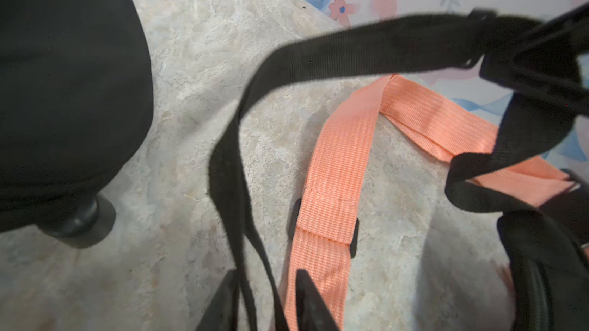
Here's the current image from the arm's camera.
### the depth at the peach strap near x=332, y=164? I need it in centimeters.
17.3 centimeters

### Along the gripper's pointing direction, how far is the fingertip plane from the hanging black bag near x=25, y=75? I need it in centimeters.
6.4 centimeters

### Across and up/down, how far is the hanging black bag near x=25, y=75 from where the TCP is pointing? I need it in centimeters.
left by 12.7 centimeters, up by 6.2 centimeters

